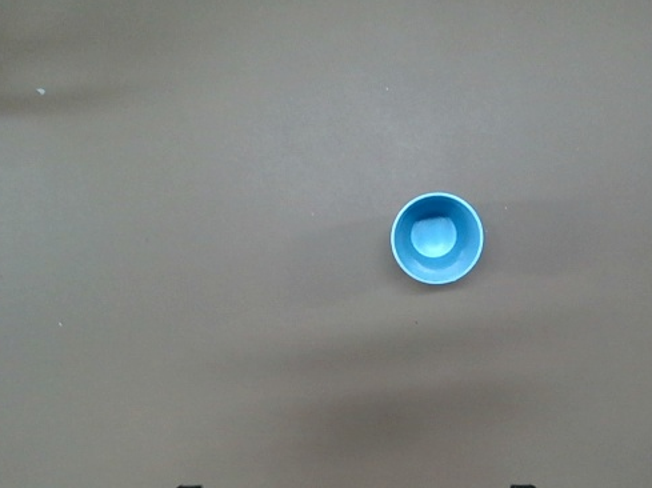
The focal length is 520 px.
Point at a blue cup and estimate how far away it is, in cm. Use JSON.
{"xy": [438, 235], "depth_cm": 55.3}
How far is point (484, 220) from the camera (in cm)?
54.8
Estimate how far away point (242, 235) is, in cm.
55.5
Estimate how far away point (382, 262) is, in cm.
55.8
